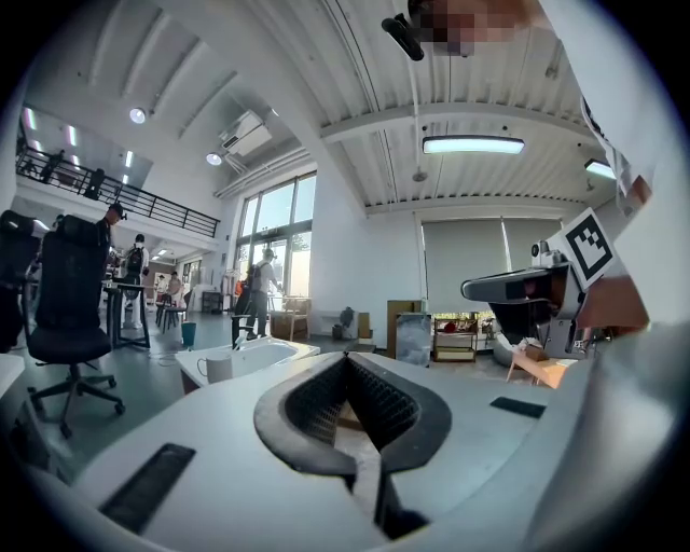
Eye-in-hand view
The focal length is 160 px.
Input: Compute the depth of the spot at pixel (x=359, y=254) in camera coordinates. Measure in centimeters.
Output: 348.7 centimeters
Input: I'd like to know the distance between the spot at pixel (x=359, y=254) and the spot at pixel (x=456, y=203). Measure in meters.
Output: 2.322 meters
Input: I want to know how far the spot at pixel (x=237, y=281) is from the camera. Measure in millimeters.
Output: 5049 millimeters
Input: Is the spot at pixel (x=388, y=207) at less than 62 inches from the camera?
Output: no
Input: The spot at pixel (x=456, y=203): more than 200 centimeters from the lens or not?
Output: yes
